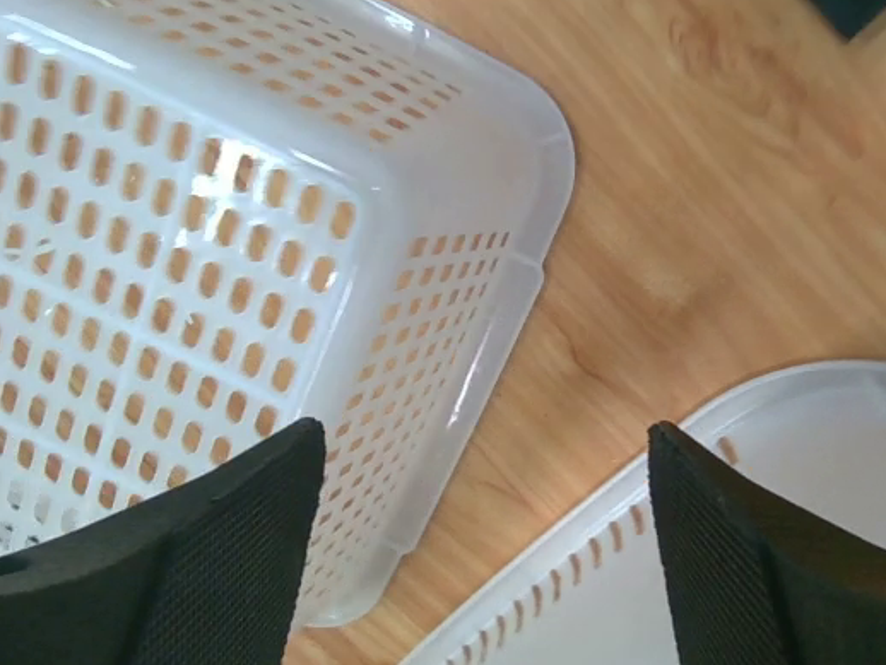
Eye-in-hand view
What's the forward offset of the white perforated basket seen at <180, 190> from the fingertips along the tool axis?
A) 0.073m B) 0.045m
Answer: A
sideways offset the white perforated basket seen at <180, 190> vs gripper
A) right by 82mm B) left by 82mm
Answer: B
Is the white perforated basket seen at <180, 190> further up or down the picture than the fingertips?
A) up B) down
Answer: A
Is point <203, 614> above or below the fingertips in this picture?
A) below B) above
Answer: A
